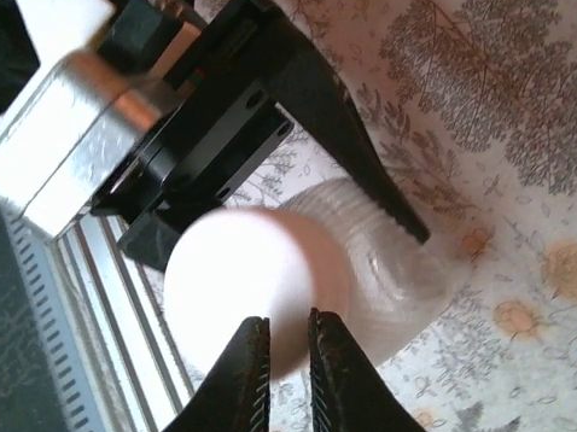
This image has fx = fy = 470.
What's the hand-relative offset to the white cap? (Unit: inches) Answer in JSON. Count right and down and forward as positive.
Answer:
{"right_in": -0.2, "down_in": -0.5, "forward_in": 0.3}
